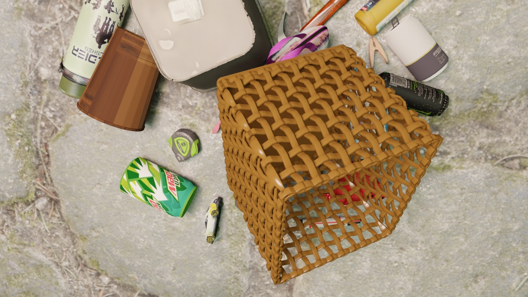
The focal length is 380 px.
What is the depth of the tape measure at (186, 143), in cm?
80.2
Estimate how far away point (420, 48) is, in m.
0.658
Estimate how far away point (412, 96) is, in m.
0.683
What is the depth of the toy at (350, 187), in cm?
77.9
